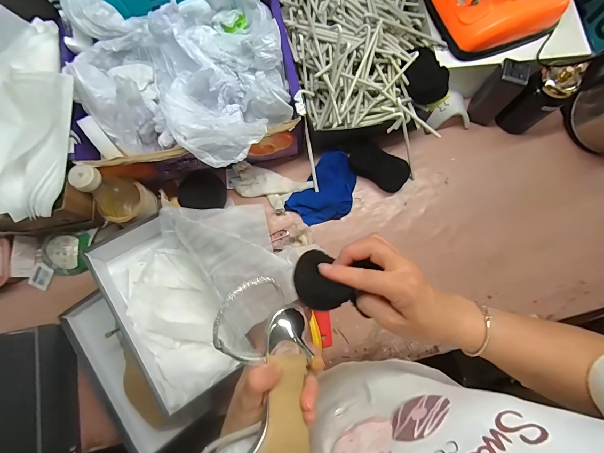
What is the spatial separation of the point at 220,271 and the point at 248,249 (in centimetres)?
6.0

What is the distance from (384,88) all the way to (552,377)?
0.496 metres

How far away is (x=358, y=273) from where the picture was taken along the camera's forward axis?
0.952 feet

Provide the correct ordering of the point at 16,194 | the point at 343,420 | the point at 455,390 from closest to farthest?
the point at 455,390 → the point at 343,420 → the point at 16,194

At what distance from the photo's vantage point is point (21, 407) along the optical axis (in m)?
0.472

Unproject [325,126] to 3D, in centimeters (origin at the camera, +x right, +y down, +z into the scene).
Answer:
(4.6, -19.7, 62.1)

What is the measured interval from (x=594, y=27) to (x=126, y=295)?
112.4cm

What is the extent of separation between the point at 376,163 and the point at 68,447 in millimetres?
766

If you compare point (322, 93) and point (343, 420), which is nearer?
point (343, 420)

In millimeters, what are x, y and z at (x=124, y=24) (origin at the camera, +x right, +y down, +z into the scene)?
(-315, -356, 557)

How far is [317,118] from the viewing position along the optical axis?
24.71 inches

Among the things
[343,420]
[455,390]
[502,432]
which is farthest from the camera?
[343,420]

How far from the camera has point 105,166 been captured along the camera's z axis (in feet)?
1.719

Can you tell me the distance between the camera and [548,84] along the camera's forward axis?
557 millimetres

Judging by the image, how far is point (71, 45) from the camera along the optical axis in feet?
1.850

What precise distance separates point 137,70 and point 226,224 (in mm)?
321

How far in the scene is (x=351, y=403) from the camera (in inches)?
13.58

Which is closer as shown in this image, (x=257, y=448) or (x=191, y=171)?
(x=257, y=448)

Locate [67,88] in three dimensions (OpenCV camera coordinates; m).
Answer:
(-0.370, -0.217, 0.497)

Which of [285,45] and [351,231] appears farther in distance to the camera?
[351,231]

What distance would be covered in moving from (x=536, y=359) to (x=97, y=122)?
2.309 ft

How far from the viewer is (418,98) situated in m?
0.583

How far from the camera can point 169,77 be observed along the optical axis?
58.8cm
